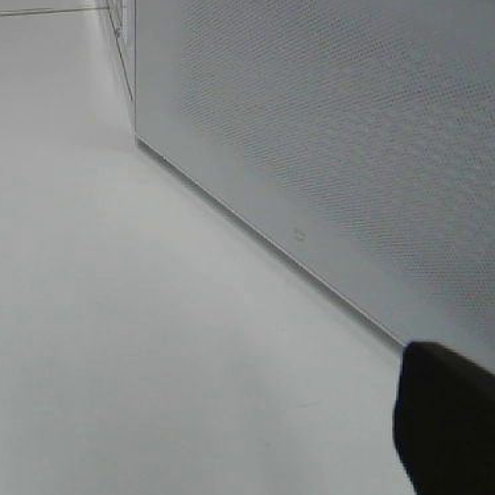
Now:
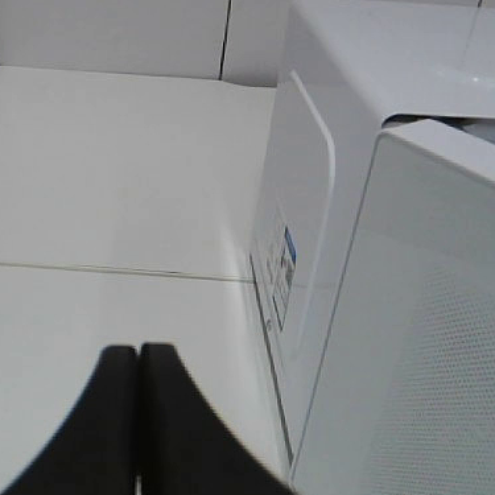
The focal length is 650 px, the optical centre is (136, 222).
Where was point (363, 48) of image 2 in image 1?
out of view
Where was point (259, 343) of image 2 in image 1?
[113, 51]
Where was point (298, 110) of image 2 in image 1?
out of view
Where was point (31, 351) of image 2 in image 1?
out of view
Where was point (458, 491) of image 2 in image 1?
[217, 78]
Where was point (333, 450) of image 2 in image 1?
[153, 91]
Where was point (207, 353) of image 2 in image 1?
[71, 64]
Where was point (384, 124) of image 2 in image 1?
out of view
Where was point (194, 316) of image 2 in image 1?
[59, 39]
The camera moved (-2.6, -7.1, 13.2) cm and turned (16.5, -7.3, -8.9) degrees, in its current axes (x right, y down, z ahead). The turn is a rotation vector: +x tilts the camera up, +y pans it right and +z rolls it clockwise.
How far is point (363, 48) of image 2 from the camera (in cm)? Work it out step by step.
Same point in image 1: out of view, so can't triangulate
Depth: about 37.7 cm
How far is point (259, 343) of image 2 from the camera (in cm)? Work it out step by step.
Same point in image 1: (113, 51)
Lens distortion: small
With the camera's turn undone = (113, 51) rotated by (-16.5, 7.3, 8.9) degrees = (207, 246)
Parallax in y = 246 - 343 = -97 px
Pixels from centre = 246 - 222 = 24 px
Depth = (focal length * move down - pixels from centre * move ahead) / parallax = (650 * (-7.1) - 24 * 13.2) / (-97) = (-4615 - 316.8) / (-97) = -4931.8 / (-97) = 50.8 cm
